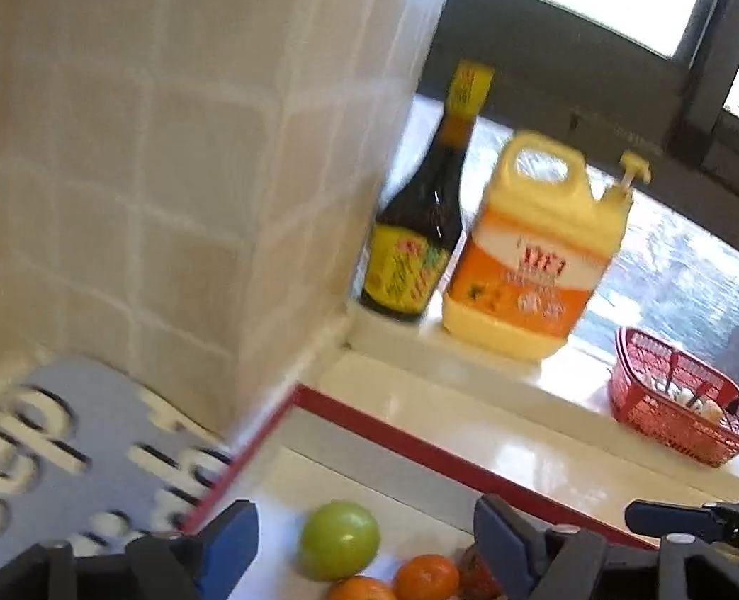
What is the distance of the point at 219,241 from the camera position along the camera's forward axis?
0.267 metres

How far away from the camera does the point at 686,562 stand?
0.073 m

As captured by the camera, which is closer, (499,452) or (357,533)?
(357,533)

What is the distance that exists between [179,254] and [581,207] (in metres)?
0.348

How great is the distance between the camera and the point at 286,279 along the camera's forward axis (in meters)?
0.329

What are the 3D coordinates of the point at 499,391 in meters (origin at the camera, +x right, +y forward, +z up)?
(0.135, 0.527, -0.092)

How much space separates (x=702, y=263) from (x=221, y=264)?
47.6cm

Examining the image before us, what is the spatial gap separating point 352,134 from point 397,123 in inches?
4.31

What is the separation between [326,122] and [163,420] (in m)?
0.210

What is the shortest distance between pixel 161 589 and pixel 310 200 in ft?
0.867

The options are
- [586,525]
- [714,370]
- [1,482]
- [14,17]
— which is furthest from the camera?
[714,370]

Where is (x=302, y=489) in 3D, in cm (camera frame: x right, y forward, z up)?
(-4.6, 34.6, -13.0)

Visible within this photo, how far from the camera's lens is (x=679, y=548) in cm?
7.8

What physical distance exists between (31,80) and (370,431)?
31.3cm

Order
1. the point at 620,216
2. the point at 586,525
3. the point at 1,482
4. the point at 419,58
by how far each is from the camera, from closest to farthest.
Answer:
the point at 1,482, the point at 586,525, the point at 419,58, the point at 620,216

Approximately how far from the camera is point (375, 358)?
544 mm

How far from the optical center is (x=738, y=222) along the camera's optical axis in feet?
1.439

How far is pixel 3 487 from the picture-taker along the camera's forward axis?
0.254 metres

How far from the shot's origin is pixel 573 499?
44.3 cm

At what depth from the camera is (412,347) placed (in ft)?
1.742

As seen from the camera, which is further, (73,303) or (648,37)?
(648,37)

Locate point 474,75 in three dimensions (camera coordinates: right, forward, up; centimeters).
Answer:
(9.0, 42.6, 19.9)
